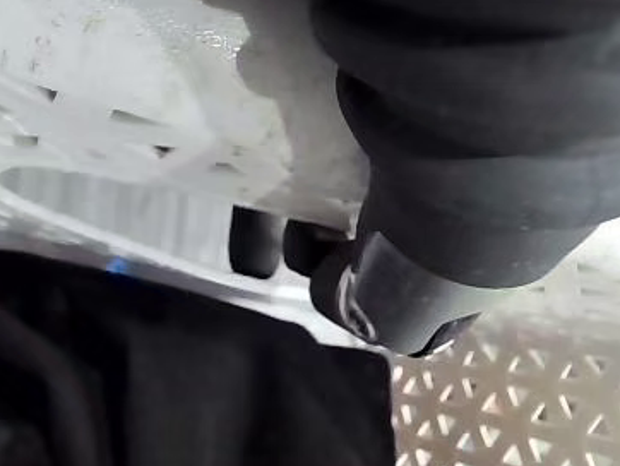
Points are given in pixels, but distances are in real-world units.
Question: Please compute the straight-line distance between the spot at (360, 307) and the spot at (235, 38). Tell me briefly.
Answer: roughly 0.05 m

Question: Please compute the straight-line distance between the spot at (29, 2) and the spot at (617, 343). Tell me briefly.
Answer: roughly 0.22 m

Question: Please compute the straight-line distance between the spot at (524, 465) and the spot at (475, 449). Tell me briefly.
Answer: roughly 0.02 m

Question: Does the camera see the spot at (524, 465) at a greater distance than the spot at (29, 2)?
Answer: yep

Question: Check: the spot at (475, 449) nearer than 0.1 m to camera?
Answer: nope

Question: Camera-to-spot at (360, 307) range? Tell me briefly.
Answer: That's 0.10 m.

